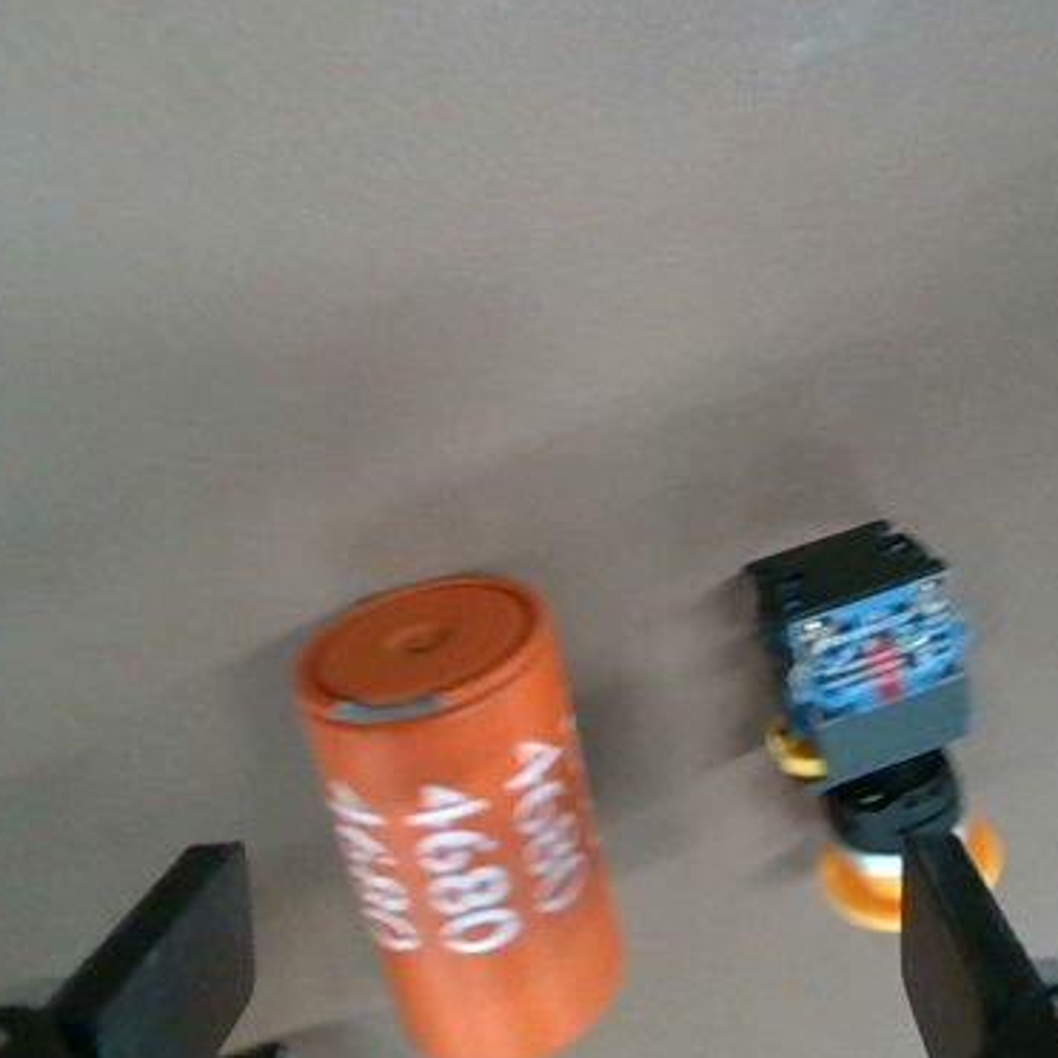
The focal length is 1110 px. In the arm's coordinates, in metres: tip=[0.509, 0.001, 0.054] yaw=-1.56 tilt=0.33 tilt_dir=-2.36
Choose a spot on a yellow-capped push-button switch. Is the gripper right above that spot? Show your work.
Yellow-capped push-button switch: at (879, 705)
Spot straight below the gripper: (553, 749)
Offset right in the image ≈ 0.066 m
Offset up in the image ≈ -0.008 m (measured in the arm's xy plane; from this camera angle, the point appears above the landing spot)
Image right, in the arm's axes = (cos(yaw), sin(yaw)) = (cos(-1.56), sin(-1.56)) = (0.011, -1.000)
Image up, in the arm's axes = (-sin(yaw), cos(yaw)) = (1.000, 0.011)
Move = offset right * image right + offset up * image up = 0.066 * (0.011, -1.000) + (-0.008) * (1.000, 0.011) = (-0.007, -0.066) m
Goal = tip + move = (0.509, 0.001) + (-0.007, -0.066) = (0.502, -0.065) m
Distance to move = sqrt((-0.007)^2 + (-0.066)^2) = 0.066 m
Lined up (within 0.02 m)? 0.066 >= 0.02, so no
